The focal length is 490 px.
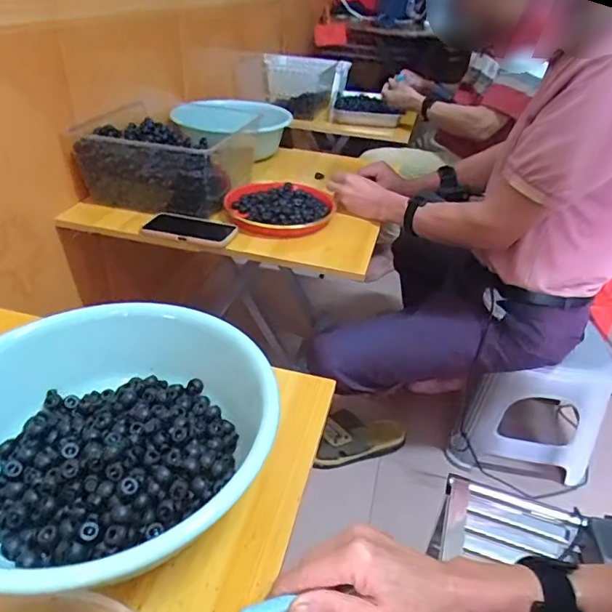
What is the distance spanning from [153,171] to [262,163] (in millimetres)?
294

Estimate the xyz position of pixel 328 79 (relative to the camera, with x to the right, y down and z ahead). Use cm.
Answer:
(7.0, -69.5, 149.2)

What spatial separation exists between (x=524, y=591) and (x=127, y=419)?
370 millimetres

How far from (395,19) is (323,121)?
1.346ft

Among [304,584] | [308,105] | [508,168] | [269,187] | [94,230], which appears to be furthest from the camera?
[308,105]

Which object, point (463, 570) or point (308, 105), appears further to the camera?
point (308, 105)

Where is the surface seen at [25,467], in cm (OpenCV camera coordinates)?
(-25.5, 14.7, 44.2)

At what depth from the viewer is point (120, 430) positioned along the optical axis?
46.9cm

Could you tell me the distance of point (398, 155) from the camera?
1.41 metres

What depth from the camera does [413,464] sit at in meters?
1.08

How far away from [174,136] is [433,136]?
0.72m

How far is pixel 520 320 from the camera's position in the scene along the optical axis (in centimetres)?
87.0

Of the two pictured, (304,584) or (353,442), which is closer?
(304,584)

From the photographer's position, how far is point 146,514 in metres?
0.41

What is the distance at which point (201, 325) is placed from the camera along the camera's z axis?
52.4 cm

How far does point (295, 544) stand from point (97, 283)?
75.0cm

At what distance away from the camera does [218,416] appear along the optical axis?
49.5cm

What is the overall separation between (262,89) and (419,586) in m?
1.56

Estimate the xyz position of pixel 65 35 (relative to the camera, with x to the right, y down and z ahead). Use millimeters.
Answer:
(-411, -462, 833)

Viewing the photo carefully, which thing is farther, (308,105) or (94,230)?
(308,105)

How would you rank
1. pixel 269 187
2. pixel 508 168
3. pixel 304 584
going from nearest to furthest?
pixel 304 584 < pixel 508 168 < pixel 269 187

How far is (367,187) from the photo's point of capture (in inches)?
36.42

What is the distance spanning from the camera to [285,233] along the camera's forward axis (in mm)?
883
